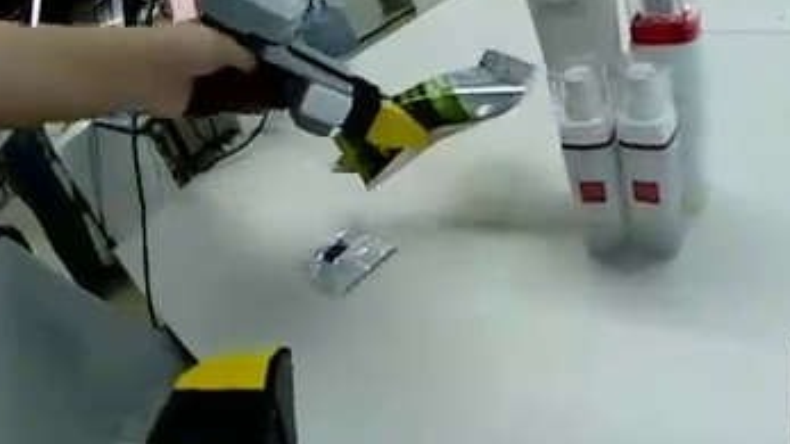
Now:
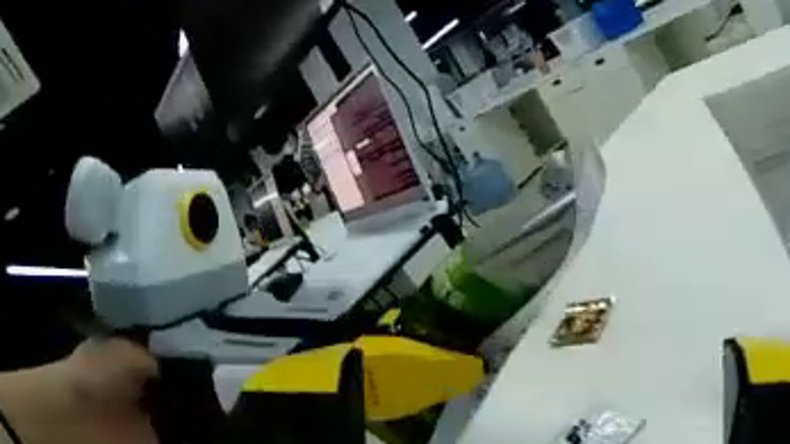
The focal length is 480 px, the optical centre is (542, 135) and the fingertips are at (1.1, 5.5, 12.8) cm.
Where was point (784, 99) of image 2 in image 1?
out of view
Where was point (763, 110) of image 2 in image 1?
out of view
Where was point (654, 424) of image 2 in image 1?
[404, 254]
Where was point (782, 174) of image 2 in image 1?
[563, 21]
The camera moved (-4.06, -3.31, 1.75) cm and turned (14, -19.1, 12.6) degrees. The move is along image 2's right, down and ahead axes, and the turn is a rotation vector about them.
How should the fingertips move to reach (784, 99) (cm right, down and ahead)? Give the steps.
In image 1: out of view, so can't triangulate
Estimated depth ≈ 22.8 cm
Right of the camera ≈ 12.7 cm
Down from the camera ≈ -1.9 cm
From the fingertips = (right, down, depth) − fingertips = (12.7, -1.9, 22.8) − (1.1, 5.5, 12.8) = (11.6, -7.4, 10.0) cm
Between the fingers? no
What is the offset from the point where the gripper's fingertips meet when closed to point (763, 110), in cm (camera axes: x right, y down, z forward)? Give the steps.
In image 1: out of view, so can't triangulate
Estimated depth ≈ 23.6 cm
Right of the camera ≈ 11.8 cm
Down from the camera ≈ -1.3 cm
From the fingertips = (right, down, depth) − fingertips = (11.8, -1.3, 23.6) − (1.1, 5.5, 12.8) = (10.7, -6.8, 10.8) cm
Between the fingers? no
